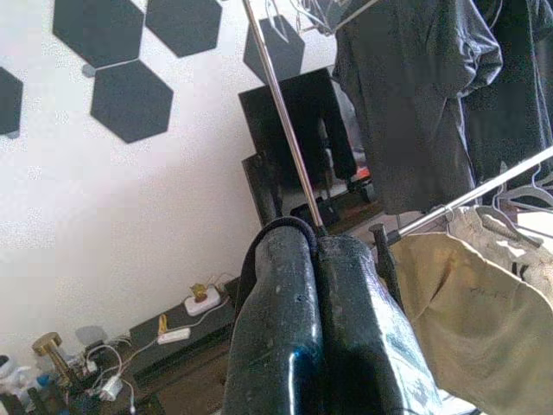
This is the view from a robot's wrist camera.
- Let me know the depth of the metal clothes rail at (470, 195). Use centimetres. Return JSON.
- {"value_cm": 77.1}
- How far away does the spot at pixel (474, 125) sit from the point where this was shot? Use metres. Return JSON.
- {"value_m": 0.922}
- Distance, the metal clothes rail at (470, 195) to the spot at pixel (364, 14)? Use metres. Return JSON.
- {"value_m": 0.495}
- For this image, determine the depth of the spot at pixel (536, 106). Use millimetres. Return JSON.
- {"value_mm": 829}
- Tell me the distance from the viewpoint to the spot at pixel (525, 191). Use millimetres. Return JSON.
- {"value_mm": 837}
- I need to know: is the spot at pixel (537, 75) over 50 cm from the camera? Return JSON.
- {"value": true}
